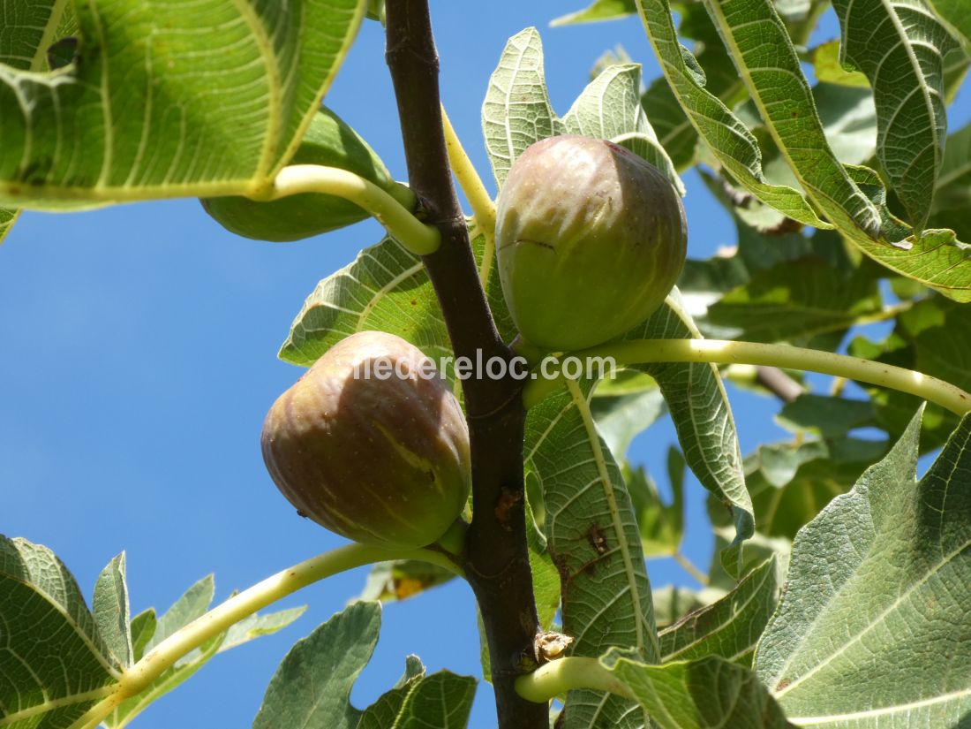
### Let's figure out how wide the fig located at x=371, y=444 is.
about 47 mm

### What's the actual width across the ripening fig located at x=585, y=241?
about 44 mm

### The green leaf located at x=700, y=419 and the ripening fig located at x=585, y=241: distance?
about 97 mm

### Which object, the ripening fig located at x=585, y=241 or the green leaf located at x=700, y=419, has more distance to the camera?
the green leaf

